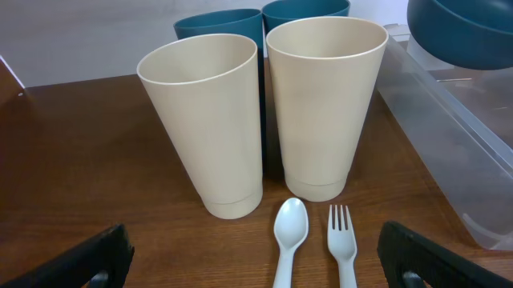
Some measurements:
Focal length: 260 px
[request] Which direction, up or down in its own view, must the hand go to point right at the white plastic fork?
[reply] down
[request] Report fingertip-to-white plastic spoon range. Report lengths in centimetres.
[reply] 17.1 cm
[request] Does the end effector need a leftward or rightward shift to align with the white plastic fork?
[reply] right
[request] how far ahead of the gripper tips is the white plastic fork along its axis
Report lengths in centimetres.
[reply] 11.1 cm
